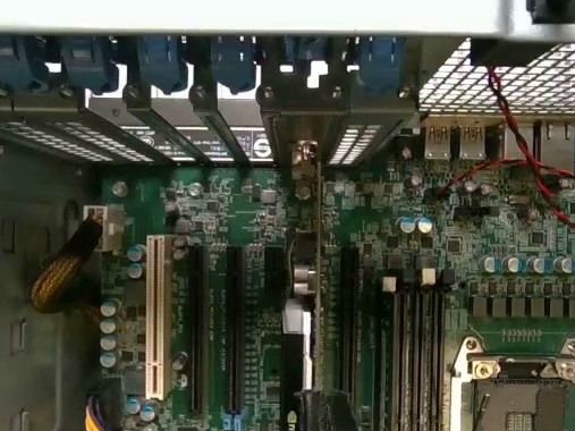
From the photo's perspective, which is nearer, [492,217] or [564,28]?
[564,28]

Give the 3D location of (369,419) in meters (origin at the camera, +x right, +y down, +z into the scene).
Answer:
(0.045, 0.112, 0.239)

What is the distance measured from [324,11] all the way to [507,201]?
0.189m

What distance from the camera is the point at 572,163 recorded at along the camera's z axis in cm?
21.6

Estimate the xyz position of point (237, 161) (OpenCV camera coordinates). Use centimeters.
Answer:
(-2.7, -2.8, 24.0)

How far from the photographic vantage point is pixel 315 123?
5.93 inches

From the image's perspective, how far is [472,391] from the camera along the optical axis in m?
0.239

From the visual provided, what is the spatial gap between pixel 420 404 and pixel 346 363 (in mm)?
47

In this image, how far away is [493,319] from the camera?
24.1 centimetres

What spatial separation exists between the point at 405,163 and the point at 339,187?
3.8 cm

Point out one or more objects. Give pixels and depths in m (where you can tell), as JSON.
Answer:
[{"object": "motherboard", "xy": [495, 235], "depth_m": 0.244}, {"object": "bare cpu socket", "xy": [518, 410], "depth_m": 0.237}, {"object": "gpu", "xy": [318, 258]}]

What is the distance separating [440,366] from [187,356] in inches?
5.47

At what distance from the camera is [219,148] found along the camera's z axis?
0.687ft

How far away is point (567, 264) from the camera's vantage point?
0.236 meters

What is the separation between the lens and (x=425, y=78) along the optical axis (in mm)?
161

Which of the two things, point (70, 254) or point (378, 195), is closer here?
point (70, 254)

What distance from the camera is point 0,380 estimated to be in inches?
6.81

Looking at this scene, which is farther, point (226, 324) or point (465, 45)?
point (226, 324)
